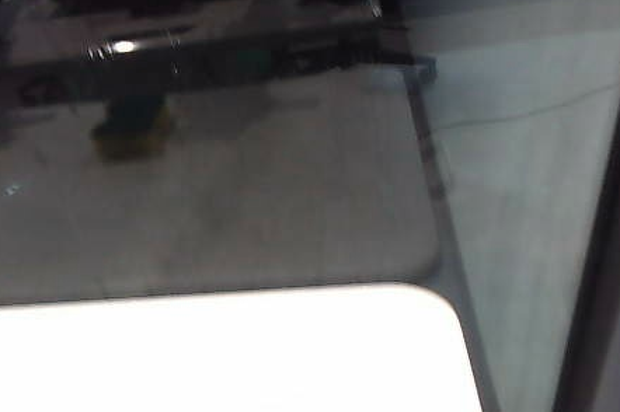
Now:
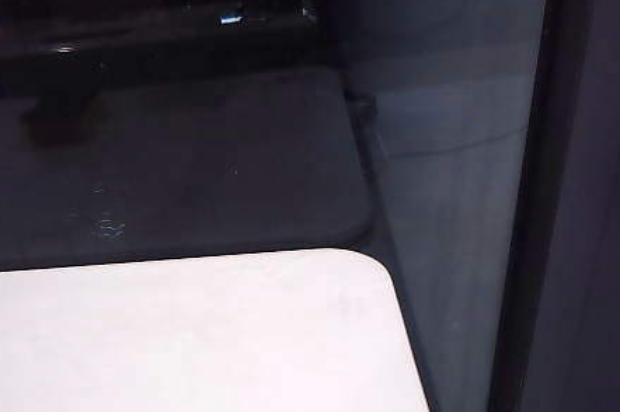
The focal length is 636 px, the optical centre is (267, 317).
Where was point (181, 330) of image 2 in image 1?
[255, 375]
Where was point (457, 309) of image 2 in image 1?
[524, 337]
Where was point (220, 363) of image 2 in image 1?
out of view
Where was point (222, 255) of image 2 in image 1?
[290, 289]
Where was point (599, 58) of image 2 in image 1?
out of view
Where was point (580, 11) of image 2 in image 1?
out of view
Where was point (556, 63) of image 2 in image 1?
out of view
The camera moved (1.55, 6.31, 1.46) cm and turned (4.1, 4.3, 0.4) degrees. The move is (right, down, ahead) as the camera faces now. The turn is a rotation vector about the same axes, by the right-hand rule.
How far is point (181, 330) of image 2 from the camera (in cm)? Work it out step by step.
Match in image 1: (255, 375)
Lens distortion: small
Without the rotation = (255, 375) rotated by (-4.1, -4.3, -0.4) degrees = (207, 422)
Disparity in y = 422 − 330 = 92 px
Pixels from centre = 422 − 317 = 105 px
Depth = (focal length × move down − pixels from centre × move ahead) ÷ disparity = (636 × 6.31 − 105 × 1.46) ÷ 92 = (4013.16 − 153.3) ÷ 92 = 3859.86 ÷ 92 = 42.0 cm
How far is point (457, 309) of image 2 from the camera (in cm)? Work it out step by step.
Match in image 1: (524, 337)
Lens distortion: small
Without the rotation = (524, 337) rotated by (-4.1, -4.3, -0.4) degrees = (471, 380)
Disparity in y = 380 − 309 = 71 px
Pixels from centre = 380 − 317 = 63 px
Depth = (focal length × move down − pixels from centre × move ahead) ÷ disparity = (636 × 6.31 − 63 × 1.46) ÷ 71 = (4013.16 − 91.98) ÷ 71 = 3921.18 ÷ 71 = 55.2 cm
